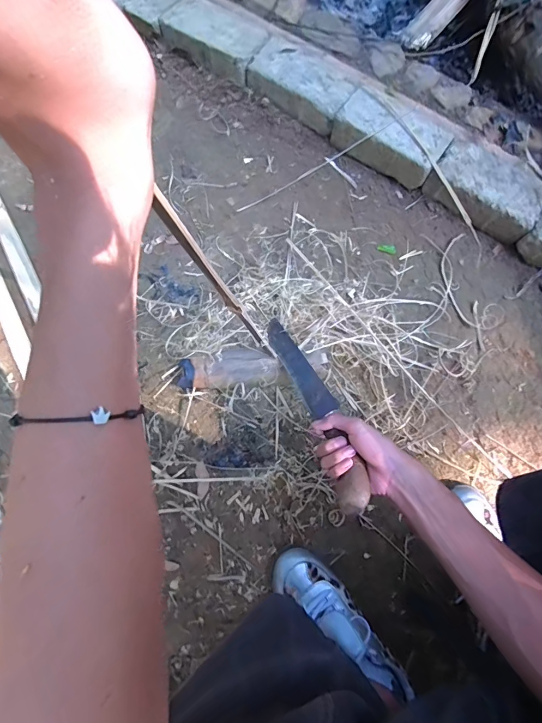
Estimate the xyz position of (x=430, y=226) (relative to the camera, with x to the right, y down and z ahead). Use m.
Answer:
(0.317, -0.268, 0.764)

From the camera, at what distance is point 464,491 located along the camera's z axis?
23.85 inches

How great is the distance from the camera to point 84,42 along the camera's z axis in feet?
0.386

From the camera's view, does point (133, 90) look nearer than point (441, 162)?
Yes

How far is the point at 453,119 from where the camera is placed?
30.13 inches

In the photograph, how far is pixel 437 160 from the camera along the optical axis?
2.337ft

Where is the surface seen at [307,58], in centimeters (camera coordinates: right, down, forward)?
(7.3, -60.9, 77.2)

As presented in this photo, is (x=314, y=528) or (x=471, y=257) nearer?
(x=314, y=528)

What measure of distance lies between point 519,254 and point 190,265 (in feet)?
2.077

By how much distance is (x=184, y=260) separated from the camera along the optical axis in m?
0.722

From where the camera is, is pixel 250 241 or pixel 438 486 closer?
pixel 438 486

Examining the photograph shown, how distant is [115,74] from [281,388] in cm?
55.6

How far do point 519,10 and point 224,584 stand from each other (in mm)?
1154

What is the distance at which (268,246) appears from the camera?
0.737 m

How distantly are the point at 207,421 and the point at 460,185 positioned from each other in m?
0.624

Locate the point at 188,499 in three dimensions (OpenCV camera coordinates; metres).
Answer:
(-0.129, 0.216, 0.603)

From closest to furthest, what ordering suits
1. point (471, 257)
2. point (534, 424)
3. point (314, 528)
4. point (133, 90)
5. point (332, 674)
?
point (133, 90) < point (332, 674) < point (314, 528) < point (534, 424) < point (471, 257)

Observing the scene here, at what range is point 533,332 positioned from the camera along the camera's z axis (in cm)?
71.1

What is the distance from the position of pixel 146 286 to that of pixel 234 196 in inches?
10.08

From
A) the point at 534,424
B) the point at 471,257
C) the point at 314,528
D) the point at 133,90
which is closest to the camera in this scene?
the point at 133,90

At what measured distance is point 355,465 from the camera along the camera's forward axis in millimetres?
461

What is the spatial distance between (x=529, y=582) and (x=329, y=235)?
60.7 centimetres

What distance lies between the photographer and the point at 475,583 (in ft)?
1.204
